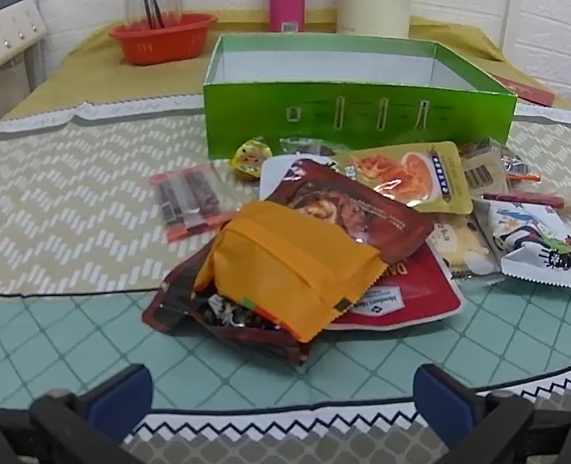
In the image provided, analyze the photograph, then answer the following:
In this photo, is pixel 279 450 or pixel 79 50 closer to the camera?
pixel 279 450

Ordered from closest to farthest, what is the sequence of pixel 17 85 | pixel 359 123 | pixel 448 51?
pixel 359 123, pixel 448 51, pixel 17 85

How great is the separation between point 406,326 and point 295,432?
0.287ft

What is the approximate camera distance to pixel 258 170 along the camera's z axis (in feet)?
1.106

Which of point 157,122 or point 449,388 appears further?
point 157,122

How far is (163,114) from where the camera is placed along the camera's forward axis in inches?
18.59

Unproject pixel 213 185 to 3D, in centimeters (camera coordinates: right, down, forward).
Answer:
(-5.6, -3.6, 33.8)

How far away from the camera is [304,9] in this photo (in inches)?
30.58

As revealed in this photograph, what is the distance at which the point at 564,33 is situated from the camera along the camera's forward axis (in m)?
0.802

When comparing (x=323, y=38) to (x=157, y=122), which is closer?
(x=157, y=122)

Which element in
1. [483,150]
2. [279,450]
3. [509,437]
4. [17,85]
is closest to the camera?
[509,437]

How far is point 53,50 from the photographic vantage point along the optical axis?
76.1 centimetres

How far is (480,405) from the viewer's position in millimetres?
94

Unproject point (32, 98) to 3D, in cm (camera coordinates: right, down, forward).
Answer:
(-38.5, -21.0, 57.3)

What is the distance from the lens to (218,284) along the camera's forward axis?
0.680ft

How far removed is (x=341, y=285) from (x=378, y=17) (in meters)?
0.640

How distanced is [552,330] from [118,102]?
52.1cm

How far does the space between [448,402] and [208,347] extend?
0.456 feet

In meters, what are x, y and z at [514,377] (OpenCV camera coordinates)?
(0.120, 0.074, 0.199)

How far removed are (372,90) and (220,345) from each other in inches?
9.45

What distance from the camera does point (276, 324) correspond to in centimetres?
19.2

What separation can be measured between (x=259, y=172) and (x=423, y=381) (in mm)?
237

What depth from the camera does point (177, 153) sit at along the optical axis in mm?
390
